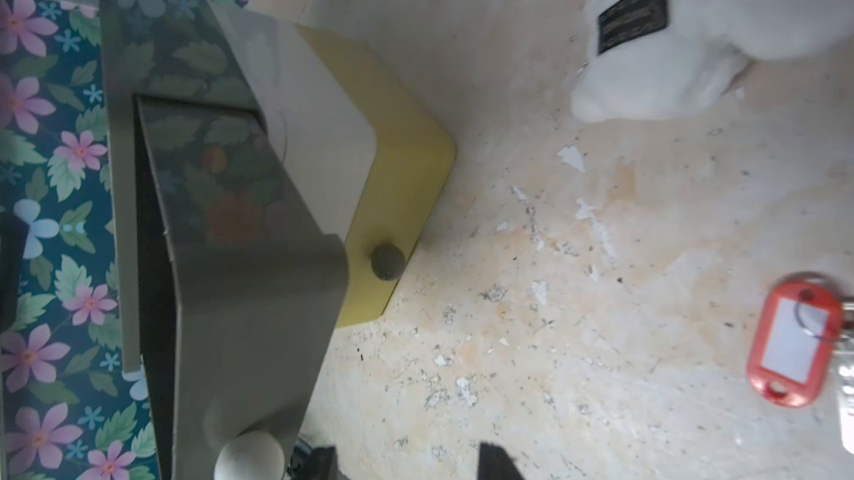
Q: If someone blew on the red-tagged key at pixel (802, 315) from the side facing away from the middle of the photo, which way would it drift in the image, left or right?
A: Left.
Q: Should I advise someone starting from the white knob to search to the right in the image for the red-tagged key at pixel (802, 315)?
A: Yes.
Q: When the white plush is pulled away from the white knob, which side of the white plush goes first, right or left?
A: Right.
Q: Picture a shutter sliding up over the image from the bottom. Which gets covered first: the white knob or the white plush?
A: The white knob.
Q: If the white plush must leave the photo by the nearest side, which way does it travel, right or left?
A: Right.
Q: With a dark bar growing down from the image's top, would the white knob stay uncovered longer than the white plush?
A: Yes.
